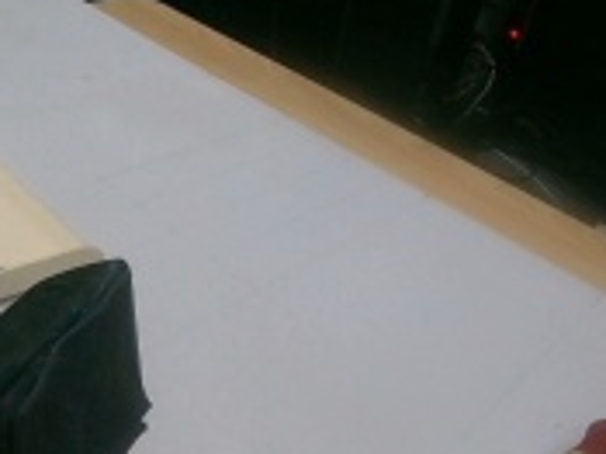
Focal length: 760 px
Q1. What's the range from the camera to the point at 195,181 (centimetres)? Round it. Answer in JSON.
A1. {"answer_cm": 43}

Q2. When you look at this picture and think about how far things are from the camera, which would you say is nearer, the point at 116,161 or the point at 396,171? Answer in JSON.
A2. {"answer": "point at 116,161"}

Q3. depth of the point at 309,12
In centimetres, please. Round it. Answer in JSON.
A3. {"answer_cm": 156}

